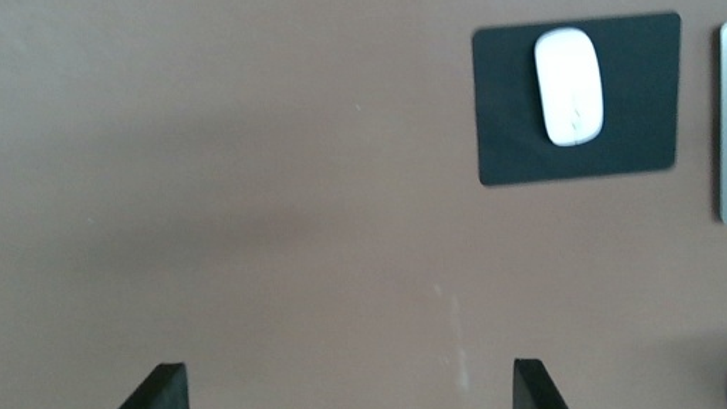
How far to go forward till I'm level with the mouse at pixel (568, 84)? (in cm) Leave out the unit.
38.4
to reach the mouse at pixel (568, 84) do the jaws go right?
yep
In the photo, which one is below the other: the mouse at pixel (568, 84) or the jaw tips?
the jaw tips
